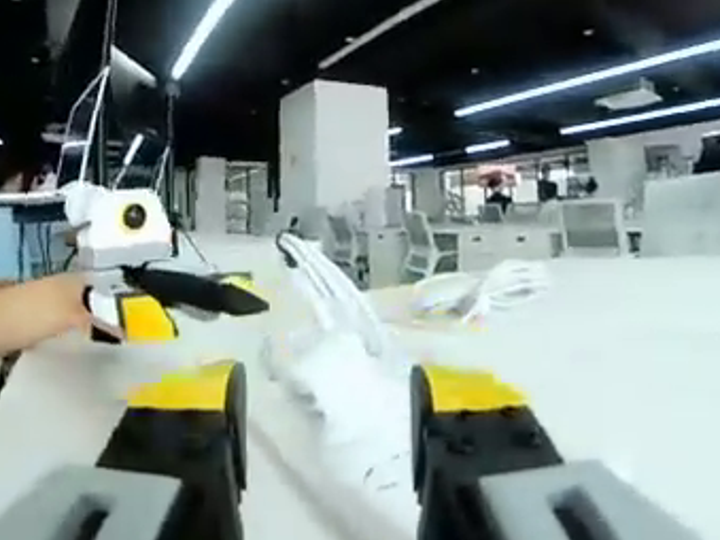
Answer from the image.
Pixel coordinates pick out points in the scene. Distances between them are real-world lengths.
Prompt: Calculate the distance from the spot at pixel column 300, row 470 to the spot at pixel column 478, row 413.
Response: Around 0.17 m.

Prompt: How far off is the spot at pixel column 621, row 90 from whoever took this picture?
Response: Around 4.58 m.

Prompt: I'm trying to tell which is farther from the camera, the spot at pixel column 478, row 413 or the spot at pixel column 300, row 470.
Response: The spot at pixel column 300, row 470.

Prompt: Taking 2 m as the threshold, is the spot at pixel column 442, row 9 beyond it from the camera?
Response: Yes.

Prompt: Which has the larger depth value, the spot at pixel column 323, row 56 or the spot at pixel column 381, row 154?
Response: The spot at pixel column 381, row 154.

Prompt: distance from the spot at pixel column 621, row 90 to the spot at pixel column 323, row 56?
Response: Around 3.72 m.

